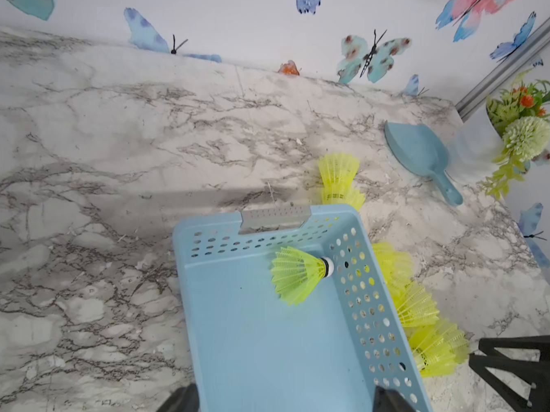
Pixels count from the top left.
1. Forward gap along the tool axis between gripper tips and the neon yellow shuttlecock at (x=300, y=270), in mm? Number only.
208
2. The light blue storage box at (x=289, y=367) within 400 mm of the fingers' ends? Return a boolean.
True
3. Sideways, where's the neon yellow shuttlecock at (x=300, y=270) compared to the fingertips, in mm? Number only. Use signs: + is right.
+19
